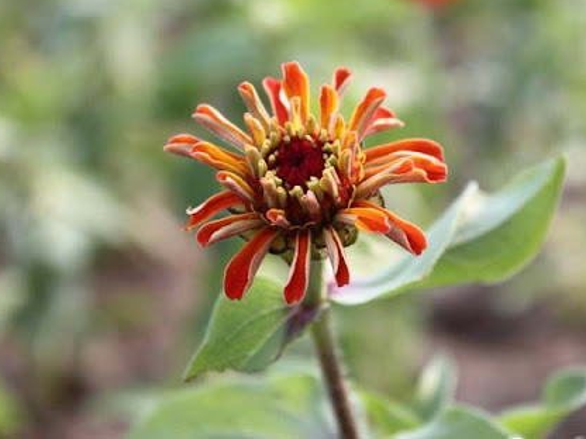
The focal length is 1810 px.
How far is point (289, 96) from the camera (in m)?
0.366
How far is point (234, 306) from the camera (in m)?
0.366
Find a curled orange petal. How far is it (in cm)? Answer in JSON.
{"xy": [247, 263], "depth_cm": 34.0}
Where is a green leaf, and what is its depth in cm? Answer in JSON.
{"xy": [474, 239], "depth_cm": 38.1}
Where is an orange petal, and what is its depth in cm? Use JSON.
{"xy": [417, 162], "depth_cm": 34.9}
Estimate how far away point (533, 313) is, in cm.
104.2
